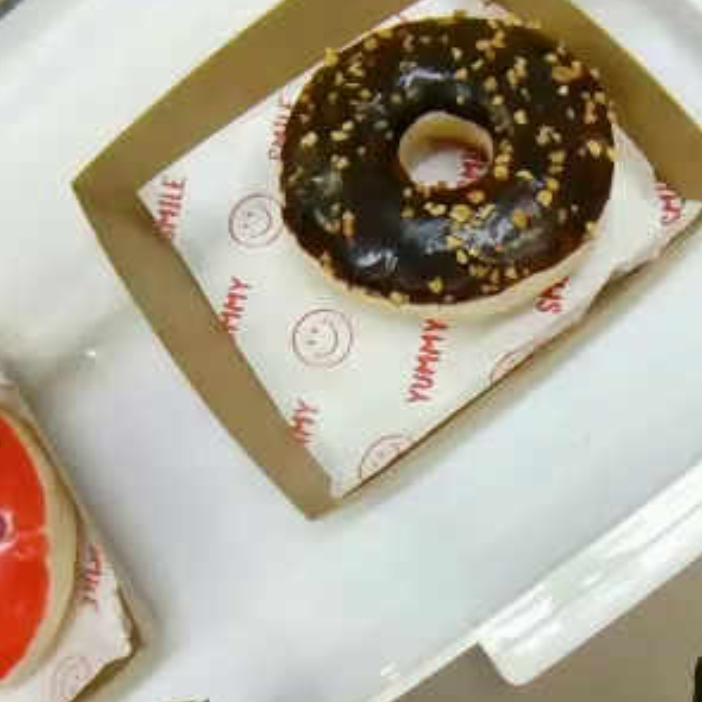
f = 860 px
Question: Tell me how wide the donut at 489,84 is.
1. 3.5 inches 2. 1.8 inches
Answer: 1. 3.5 inches

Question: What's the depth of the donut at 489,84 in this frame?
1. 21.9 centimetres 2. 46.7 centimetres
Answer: 1. 21.9 centimetres

